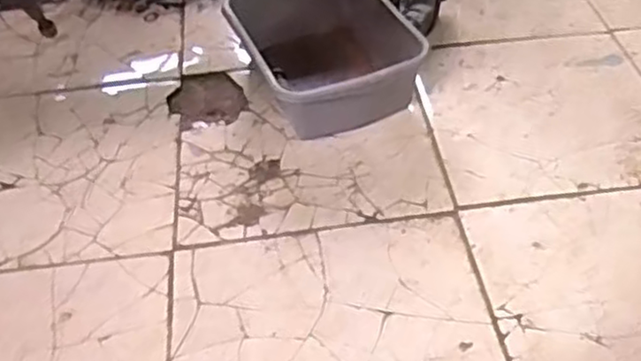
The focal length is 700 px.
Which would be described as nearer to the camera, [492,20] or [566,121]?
[566,121]

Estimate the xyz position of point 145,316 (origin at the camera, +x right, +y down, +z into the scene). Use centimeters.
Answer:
(-22.1, 17.3, 90.8)

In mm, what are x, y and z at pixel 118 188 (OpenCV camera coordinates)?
(-302, 12, 1087)

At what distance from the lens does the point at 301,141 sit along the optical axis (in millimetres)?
1136

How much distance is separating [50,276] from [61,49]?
1.817 feet

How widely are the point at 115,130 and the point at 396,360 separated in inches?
24.79

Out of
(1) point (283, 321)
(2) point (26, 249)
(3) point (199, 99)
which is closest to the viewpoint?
(1) point (283, 321)

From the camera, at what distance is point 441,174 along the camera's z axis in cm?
105.0

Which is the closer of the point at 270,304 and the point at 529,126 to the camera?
the point at 270,304

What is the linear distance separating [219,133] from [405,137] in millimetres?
305

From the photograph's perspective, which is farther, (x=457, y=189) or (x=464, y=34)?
(x=464, y=34)

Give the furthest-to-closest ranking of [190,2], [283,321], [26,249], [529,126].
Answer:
[190,2] → [529,126] → [26,249] → [283,321]

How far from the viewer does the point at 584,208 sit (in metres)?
0.99

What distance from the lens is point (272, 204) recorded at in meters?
1.04

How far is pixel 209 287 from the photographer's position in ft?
3.07

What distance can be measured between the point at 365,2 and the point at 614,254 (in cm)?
64.2

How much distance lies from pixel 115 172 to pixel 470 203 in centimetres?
54.6

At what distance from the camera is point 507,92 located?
1.19 meters

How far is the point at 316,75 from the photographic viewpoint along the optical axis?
4.243 feet

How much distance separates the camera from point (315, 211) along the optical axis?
1.02 meters

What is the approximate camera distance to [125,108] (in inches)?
48.47

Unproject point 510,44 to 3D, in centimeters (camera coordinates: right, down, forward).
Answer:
(35.4, -25.2, 128.7)

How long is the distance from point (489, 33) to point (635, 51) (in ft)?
0.87
